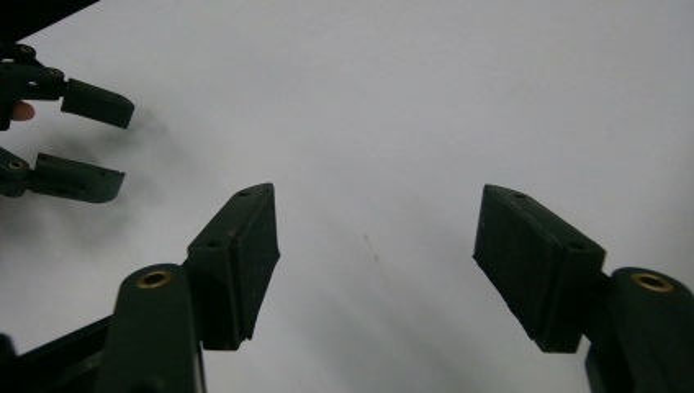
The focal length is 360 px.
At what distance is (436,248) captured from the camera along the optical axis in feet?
0.61

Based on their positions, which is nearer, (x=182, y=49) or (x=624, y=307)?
(x=624, y=307)

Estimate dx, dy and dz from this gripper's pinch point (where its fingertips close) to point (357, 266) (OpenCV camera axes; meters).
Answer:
(-0.003, 0.028, 0.074)

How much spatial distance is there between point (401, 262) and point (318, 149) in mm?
96

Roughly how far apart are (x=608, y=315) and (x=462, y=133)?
0.578 ft

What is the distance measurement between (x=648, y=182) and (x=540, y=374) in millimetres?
124

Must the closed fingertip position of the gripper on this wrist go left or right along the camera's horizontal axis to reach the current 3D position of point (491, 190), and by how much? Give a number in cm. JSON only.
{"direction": "right", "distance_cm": 3.2}

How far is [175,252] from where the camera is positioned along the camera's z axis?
20.7cm

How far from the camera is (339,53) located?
0.29 m

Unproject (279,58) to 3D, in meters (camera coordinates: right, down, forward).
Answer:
(-0.055, -0.116, 0.296)

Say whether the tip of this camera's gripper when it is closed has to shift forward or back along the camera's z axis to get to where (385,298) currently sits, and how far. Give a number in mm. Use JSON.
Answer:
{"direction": "forward", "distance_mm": 63}

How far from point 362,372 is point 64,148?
273 mm

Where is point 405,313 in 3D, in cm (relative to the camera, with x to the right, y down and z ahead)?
(2.9, 5.6, 17.0)

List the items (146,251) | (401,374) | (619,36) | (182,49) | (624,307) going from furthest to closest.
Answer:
(182,49)
(619,36)
(146,251)
(401,374)
(624,307)

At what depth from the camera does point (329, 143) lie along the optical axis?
0.24m

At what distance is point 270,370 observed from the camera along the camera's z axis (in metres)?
0.16

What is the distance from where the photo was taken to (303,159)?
232mm

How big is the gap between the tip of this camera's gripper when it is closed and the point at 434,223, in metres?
0.09

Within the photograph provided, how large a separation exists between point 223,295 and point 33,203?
253mm

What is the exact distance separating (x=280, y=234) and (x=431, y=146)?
0.11 metres

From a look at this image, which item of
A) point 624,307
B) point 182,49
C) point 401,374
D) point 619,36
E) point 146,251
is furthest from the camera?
point 182,49

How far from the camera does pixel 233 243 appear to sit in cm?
7.4

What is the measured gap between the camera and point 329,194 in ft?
0.70

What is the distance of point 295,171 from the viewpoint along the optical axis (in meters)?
0.23

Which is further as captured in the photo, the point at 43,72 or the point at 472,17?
the point at 472,17

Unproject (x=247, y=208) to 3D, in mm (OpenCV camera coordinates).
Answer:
(-24, 3, 88)

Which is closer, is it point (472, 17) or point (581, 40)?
point (581, 40)
